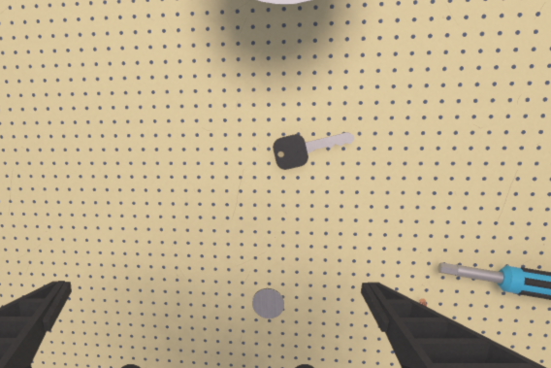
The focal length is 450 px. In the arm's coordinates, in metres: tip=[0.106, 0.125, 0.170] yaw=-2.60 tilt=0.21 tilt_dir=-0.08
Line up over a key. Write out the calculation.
Key: pixel (302, 148)
Going straight down, the gripper lands at: (256, 185)
Offset right in the image ≈ 0.028 m
Offset up in the image ≈ 0.026 m
Image right, in the arm's axes = (cos(yaw), sin(yaw)) = (cos(-2.60), sin(-2.60)) = (-0.857, -0.516)
Image up, in the arm's axes = (-sin(yaw), cos(yaw)) = (0.516, -0.857)
Move = offset right × image right + offset up × image up = 0.028 × (-0.857, -0.516) + 0.026 × (0.516, -0.857) = (-0.011, -0.037) m
Target = tip + move = (0.106, 0.125) + (-0.011, -0.037) = (0.095, 0.088) m
Distance to move = √((-0.011)² + (-0.037)²) = 0.039 m
Lined up already (within 0.02 m)? 0.039 ≥ 0.02, so no
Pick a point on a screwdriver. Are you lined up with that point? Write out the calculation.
Screwdriver: pixel (534, 283)
Going straight down, the gripper lands at: (256, 185)
Offset right in the image ≈ 0.172 m
Offset up in the image ≈ -0.048 m
Image right, in the arm's axes = (cos(yaw), sin(yaw)) = (cos(-2.60), sin(-2.60)) = (-0.857, -0.516)
Image up, in the arm's axes = (-sin(yaw), cos(yaw)) = (0.516, -0.857)
Move = offset right × image right + offset up × image up = 0.172 × (-0.857, -0.516) + (-0.048) × (0.516, -0.857) = (-0.172, -0.048) m
Target = tip + move = (0.106, 0.125) + (-0.172, -0.048) = (-0.066, 0.077) m
Distance to move = √((-0.172)² + (-0.048)²) = 0.179 m
Lined up (within 0.02 m)? 0.179 ≥ 0.02, so no
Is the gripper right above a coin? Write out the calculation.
Coin: pixel (268, 303)
Going straight down, the gripper lands at: (256, 185)
Offset right in the image ≈ 0.011 m
Offset up in the image ≈ -0.085 m
Image right, in the arm's axes = (cos(yaw), sin(yaw)) = (cos(-2.60), sin(-2.60)) = (-0.857, -0.516)
Image up, in the arm's axes = (-sin(yaw), cos(yaw)) = (0.516, -0.857)
Move = offset right × image right + offset up × image up = 0.011 × (-0.857, -0.516) + (-0.085) × (0.516, -0.857) = (-0.053, 0.067) m
Target = tip + move = (0.106, 0.125) + (-0.053, 0.067) = (0.053, 0.192) m
Distance to move = √((-0.053)² + 0.067²) = 0.085 m
Lined up (within 0.02 m)? 0.085 ≥ 0.02, so no
